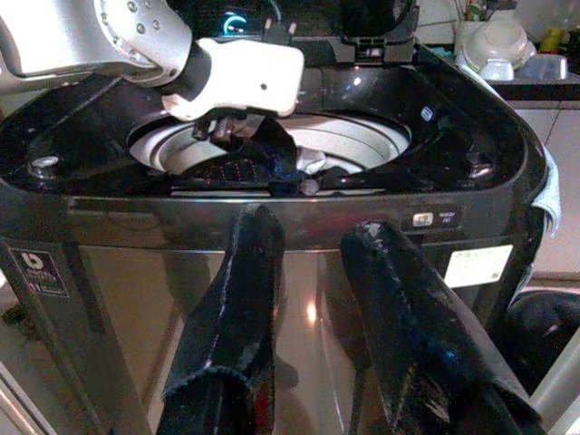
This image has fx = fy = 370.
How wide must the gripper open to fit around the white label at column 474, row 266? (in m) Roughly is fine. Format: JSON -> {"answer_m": 0.05}
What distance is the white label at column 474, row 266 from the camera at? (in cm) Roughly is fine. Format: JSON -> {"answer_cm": 35}
